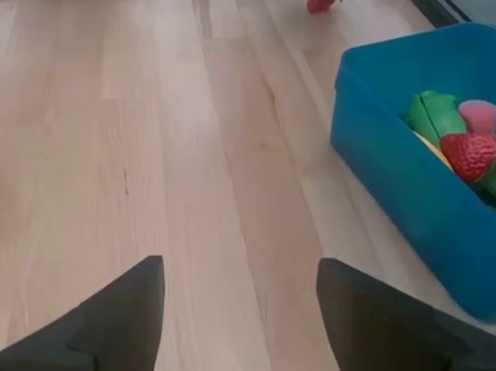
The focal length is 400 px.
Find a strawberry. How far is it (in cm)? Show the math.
Location: (472, 148)
Opposite edges: (458, 134), (490, 166)
Span in the image = sqrt((490 - 458)^2 + (166 - 134)^2) = 45 px
Real span ≈ 2.7 cm
Distance from the camera = focal length * real span / span in the image = 400 * 2.7 / 45 = 24.0 cm
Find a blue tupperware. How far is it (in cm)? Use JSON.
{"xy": [463, 60], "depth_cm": 29.6}
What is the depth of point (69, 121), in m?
0.322
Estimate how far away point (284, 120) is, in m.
0.323
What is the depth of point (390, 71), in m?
0.289
